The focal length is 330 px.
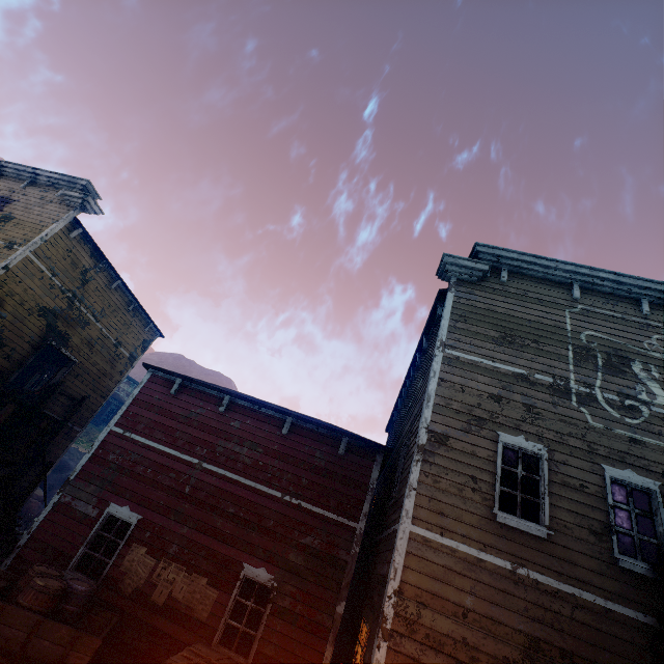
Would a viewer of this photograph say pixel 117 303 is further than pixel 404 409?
Yes

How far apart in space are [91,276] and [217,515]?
11.8 meters

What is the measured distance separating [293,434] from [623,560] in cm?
751

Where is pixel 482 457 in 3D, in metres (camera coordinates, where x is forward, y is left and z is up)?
(6.71, -3.05, -2.53)

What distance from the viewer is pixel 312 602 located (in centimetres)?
767

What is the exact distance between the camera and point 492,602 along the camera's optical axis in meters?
5.40

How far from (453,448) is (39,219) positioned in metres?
16.3

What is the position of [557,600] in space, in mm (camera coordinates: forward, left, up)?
(5422, -3685, -4380)

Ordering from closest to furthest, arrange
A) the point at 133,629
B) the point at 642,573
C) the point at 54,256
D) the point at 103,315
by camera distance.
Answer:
the point at 642,573, the point at 133,629, the point at 54,256, the point at 103,315

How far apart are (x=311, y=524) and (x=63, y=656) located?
5.02 metres

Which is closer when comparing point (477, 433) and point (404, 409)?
point (477, 433)

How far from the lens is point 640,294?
902 centimetres

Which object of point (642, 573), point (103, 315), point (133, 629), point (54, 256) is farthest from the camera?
point (103, 315)

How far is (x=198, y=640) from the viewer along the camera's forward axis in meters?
7.30

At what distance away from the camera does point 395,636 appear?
5.17 meters

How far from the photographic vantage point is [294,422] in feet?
33.2

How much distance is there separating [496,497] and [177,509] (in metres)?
7.75

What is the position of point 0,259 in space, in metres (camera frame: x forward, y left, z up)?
(11.41, 11.40, 2.48)

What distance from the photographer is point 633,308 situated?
891cm

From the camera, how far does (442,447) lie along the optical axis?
683 cm

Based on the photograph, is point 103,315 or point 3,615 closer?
point 3,615

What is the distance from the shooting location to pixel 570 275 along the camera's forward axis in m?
9.36

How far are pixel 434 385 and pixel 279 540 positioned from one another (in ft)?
18.0
